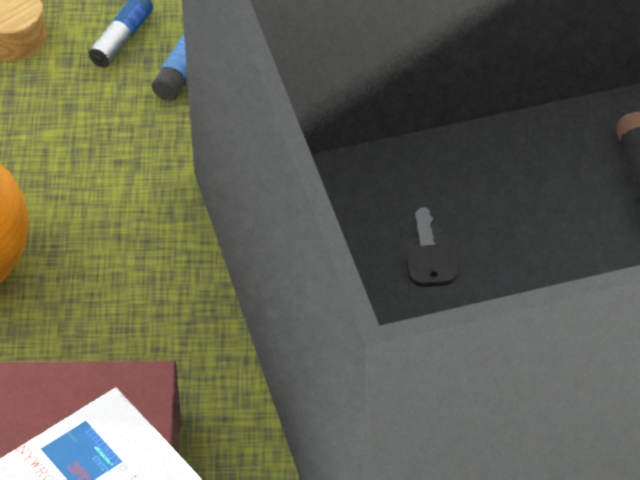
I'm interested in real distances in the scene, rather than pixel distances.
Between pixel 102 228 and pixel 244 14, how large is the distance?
0.246 m

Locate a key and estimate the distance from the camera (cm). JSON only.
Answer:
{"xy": [430, 257], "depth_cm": 107.3}

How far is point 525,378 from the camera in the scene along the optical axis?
811 millimetres

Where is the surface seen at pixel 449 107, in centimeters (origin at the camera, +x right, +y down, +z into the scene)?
(6.9, -7.1, 112.9)

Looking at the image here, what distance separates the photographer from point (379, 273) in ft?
3.513

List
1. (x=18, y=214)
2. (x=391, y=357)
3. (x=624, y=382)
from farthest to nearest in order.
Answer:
(x=18, y=214), (x=624, y=382), (x=391, y=357)

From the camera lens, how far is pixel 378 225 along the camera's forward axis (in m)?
1.092

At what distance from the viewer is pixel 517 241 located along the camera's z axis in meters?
1.084

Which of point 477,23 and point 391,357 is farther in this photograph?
point 477,23

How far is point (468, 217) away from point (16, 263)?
0.767ft

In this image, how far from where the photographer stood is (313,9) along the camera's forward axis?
104.6cm

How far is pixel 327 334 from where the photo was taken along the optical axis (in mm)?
837

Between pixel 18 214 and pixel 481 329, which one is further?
pixel 18 214

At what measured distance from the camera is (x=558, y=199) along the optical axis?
3.619 feet

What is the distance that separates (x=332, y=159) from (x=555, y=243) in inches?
5.07

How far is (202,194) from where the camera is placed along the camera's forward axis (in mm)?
1107

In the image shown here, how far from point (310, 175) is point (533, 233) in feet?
0.955

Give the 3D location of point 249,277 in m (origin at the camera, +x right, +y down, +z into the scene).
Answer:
(-0.034, 0.018, 1.008)
